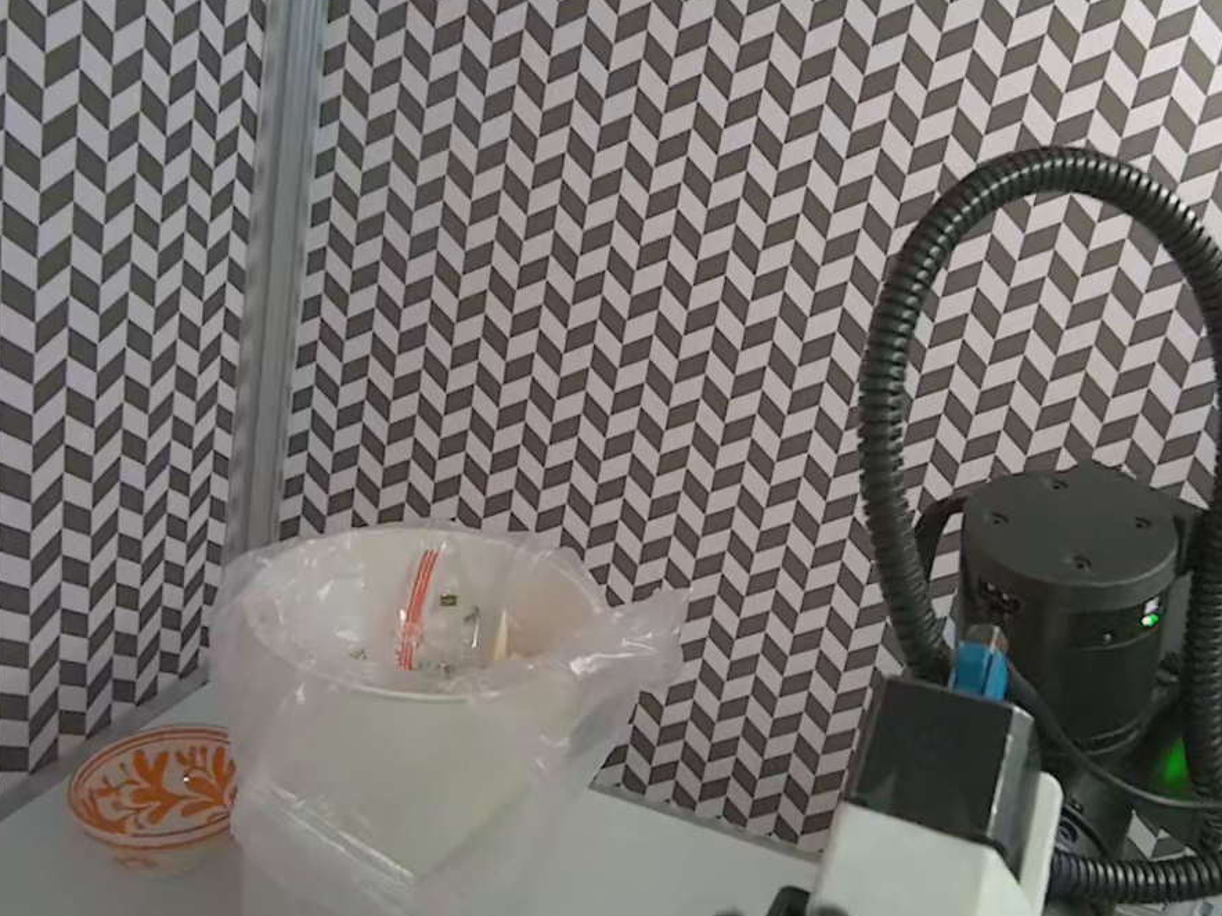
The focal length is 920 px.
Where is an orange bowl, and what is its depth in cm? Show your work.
Pixel: (155, 785)
Edge pixels: (150, 731), (150, 872)
Size in the image = 872 - 731 = 141 px
Real size ≈ 8.9 cm
Depth = focal length * real size / size in the image = 920 * 8.9 / 141 = 58.1 cm
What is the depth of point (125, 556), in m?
0.696
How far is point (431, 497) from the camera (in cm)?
79.5
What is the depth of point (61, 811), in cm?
61.5
